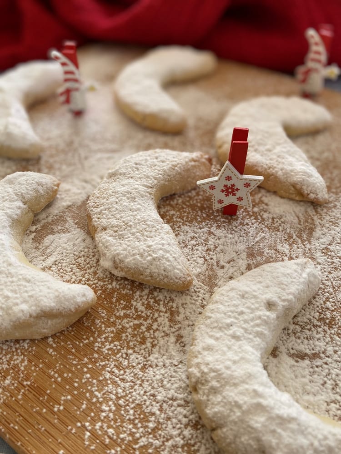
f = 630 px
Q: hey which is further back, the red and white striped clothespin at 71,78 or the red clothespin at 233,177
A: the red and white striped clothespin
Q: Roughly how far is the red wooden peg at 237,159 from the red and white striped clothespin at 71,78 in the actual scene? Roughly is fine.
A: 4 in
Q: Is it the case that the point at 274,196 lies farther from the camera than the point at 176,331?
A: yes
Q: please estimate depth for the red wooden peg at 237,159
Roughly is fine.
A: 9 in
